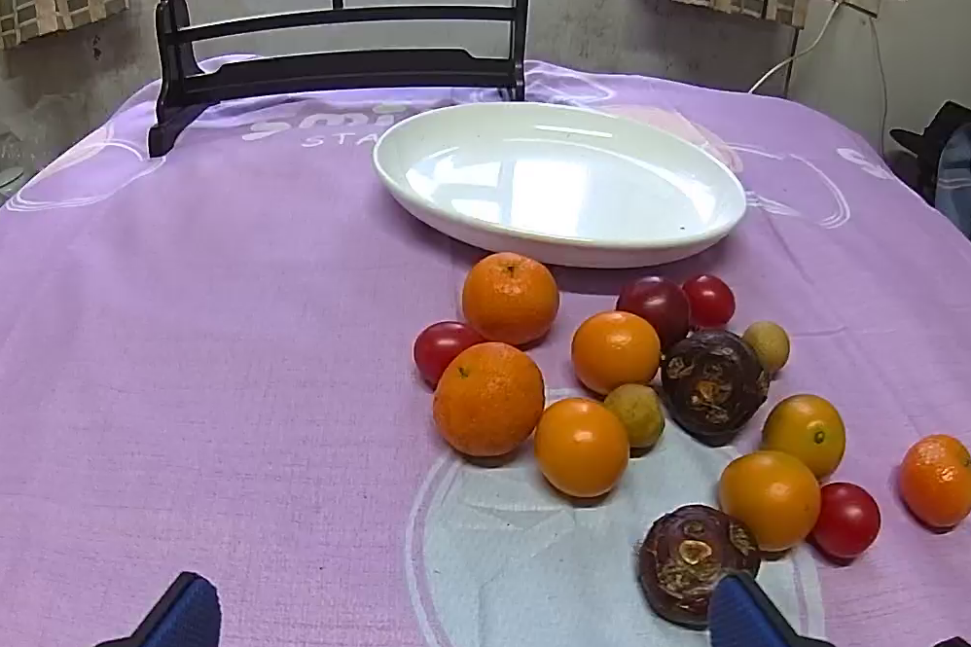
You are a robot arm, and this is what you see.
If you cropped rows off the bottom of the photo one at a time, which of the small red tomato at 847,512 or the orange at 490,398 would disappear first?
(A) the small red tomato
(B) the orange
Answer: (A)
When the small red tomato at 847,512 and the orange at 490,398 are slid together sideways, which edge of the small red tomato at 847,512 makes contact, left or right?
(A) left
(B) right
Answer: (A)
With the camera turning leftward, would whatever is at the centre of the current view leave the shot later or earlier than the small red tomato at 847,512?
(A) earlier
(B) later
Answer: (B)
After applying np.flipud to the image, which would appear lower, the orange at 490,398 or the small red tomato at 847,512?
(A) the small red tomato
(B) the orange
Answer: (B)
